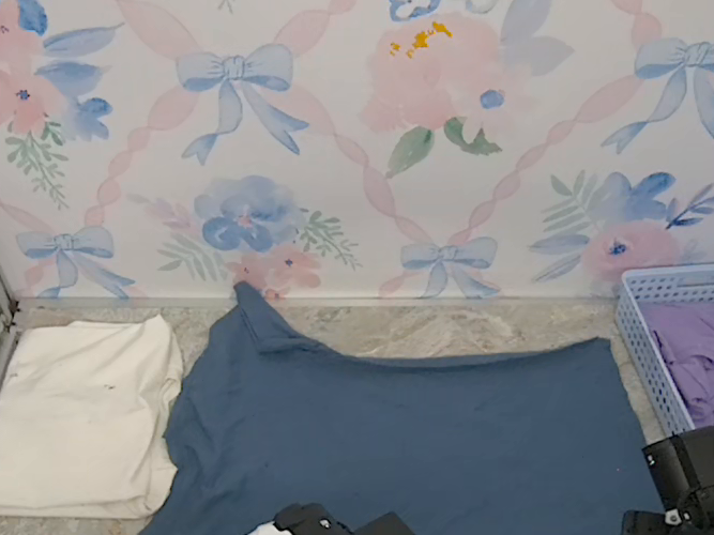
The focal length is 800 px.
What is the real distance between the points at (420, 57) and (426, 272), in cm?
35.2
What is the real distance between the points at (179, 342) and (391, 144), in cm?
41.7
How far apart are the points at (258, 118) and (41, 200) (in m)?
0.34
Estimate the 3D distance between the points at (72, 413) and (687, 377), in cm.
83.4
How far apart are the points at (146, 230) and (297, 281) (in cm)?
23.9
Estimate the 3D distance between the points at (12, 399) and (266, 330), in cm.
36.5
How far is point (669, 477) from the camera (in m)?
0.68
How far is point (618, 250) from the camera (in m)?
1.21
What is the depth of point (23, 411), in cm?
109.3
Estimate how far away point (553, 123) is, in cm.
103.5
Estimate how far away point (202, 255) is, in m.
1.21
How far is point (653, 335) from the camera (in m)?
1.08
